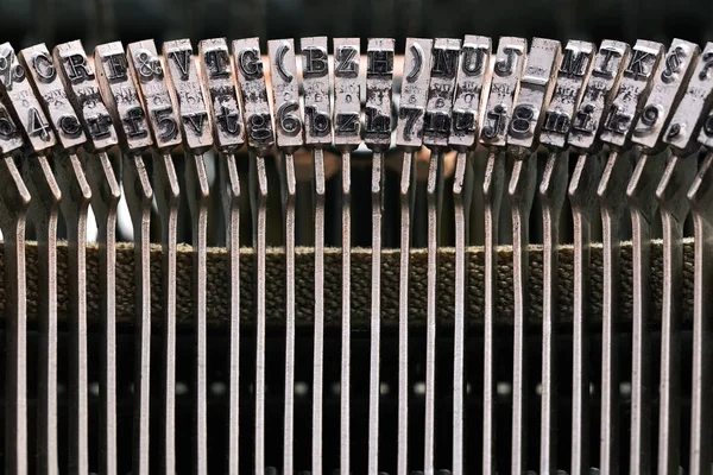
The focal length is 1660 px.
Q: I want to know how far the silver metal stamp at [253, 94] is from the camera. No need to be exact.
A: approx. 0.17 m
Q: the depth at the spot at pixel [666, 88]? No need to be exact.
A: approx. 0.17 m
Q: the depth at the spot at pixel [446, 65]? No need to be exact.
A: approx. 0.17 m
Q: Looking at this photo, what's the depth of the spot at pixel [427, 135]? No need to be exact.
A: approx. 0.18 m
